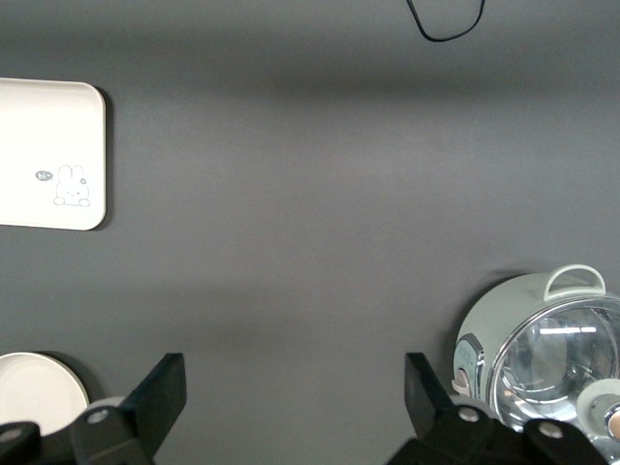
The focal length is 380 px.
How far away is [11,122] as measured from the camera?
57.4 cm

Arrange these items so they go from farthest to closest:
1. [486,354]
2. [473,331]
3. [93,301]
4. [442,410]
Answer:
[93,301]
[473,331]
[486,354]
[442,410]

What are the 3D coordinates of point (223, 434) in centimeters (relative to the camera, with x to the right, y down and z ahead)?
(-14.8, 33.2, 61.7)

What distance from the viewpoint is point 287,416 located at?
60.8 centimetres

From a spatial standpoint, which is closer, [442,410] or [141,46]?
[442,410]

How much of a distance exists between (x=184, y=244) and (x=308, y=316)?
0.734 feet

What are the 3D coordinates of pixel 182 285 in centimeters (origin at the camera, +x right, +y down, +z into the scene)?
(-20.5, 8.1, 59.2)

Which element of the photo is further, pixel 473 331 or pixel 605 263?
pixel 605 263

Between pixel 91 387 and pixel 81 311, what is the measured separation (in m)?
0.132

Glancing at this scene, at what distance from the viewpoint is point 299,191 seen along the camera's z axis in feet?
1.859

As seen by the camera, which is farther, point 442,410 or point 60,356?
point 60,356

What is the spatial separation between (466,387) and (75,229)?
0.624 metres

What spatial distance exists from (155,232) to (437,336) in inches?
18.45

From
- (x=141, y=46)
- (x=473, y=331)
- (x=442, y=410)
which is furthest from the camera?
(x=141, y=46)

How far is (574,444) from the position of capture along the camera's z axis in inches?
3.56

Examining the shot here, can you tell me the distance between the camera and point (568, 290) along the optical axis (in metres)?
0.450

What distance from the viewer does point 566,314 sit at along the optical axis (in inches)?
20.06

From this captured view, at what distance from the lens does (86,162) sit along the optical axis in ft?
1.889

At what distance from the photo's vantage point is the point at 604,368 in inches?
19.51

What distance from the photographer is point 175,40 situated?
0.551 metres

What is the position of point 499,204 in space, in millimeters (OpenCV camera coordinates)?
(278, -43, 555)

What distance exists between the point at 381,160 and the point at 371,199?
5.9cm

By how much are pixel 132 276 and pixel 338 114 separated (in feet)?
1.341
